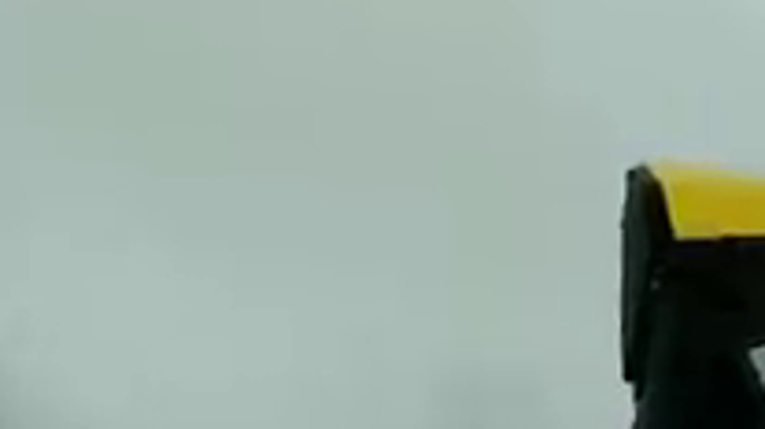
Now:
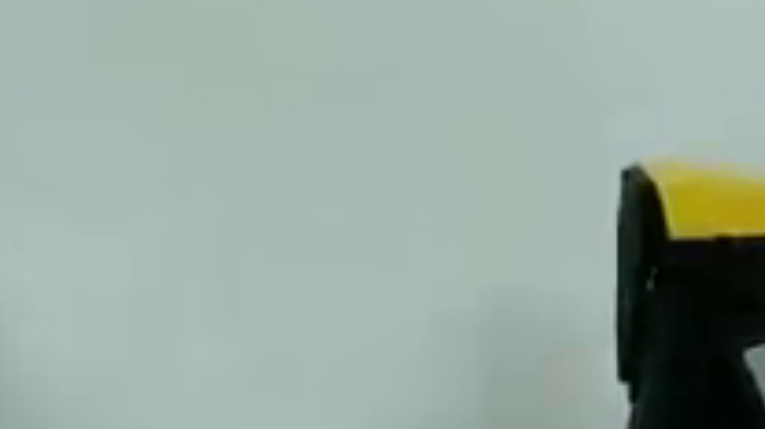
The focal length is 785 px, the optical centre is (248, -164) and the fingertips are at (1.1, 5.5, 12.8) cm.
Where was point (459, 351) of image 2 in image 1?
[439, 379]
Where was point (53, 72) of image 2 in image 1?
[2, 112]
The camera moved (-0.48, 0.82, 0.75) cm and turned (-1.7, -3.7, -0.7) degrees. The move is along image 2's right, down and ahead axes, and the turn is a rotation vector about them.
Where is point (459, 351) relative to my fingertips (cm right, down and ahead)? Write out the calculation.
Match in image 1: (439, 379)
Lens distortion: too large to triangulate
Depth by eye ≈ 11.4 cm
Right of the camera ≈ 3.7 cm
Down from the camera ≈ 9.2 cm
From the fingertips = (right, down, depth) − fingertips = (3.7, 9.2, 11.4) − (1.1, 5.5, 12.8) = (2.6, 3.7, -1.4) cm
Would the fingertips close on that exact spot? no
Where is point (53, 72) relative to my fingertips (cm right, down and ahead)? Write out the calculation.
Match in image 1: (2, 112)
Lens distortion: too large to triangulate
Depth by eye ≈ 16.9 cm
Right of the camera ≈ -4.4 cm
Down from the camera ≈ 5.4 cm
From the fingertips = (right, down, depth) − fingertips = (-4.4, 5.4, 16.9) − (1.1, 5.5, 12.8) = (-5.5, -0.1, 4.1) cm
Would the fingertips close on that exact spot? no
